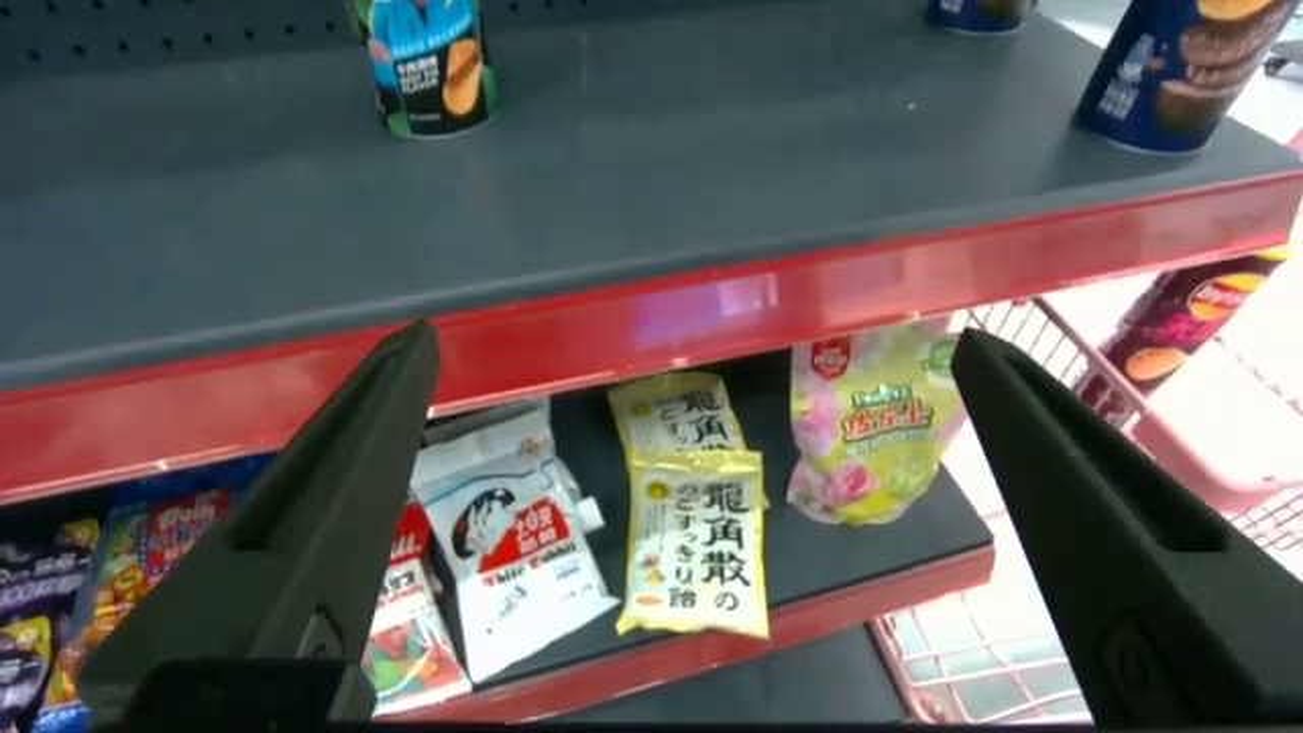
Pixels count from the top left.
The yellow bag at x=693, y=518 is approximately 123 millimeters in width.
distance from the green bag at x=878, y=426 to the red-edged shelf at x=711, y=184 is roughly 351 millimeters
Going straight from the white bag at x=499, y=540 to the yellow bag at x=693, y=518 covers 181 millimeters.
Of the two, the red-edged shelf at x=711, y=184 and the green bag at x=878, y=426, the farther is the green bag.
